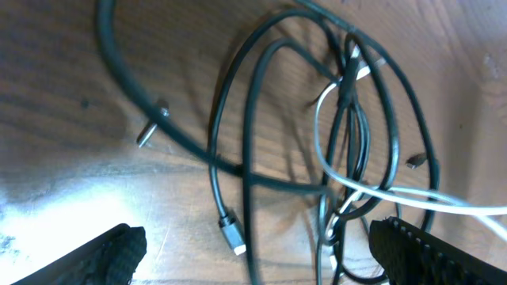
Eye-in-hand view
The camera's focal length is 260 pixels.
Query: Teleop here, how wide is the plug at 231,226 so I can set the jaws?
Result: Around 12 mm across.
Query: camera to the small screw at 146,133 distance pls
Result: 129 mm, roughly.
Query: How far is the plug at 231,226 away from the small screw at 146,133?
Result: It's about 80 mm.
Query: Give me the range from the camera to the plug at 231,226.
Result: The camera is 166 mm from the plug at 231,226.
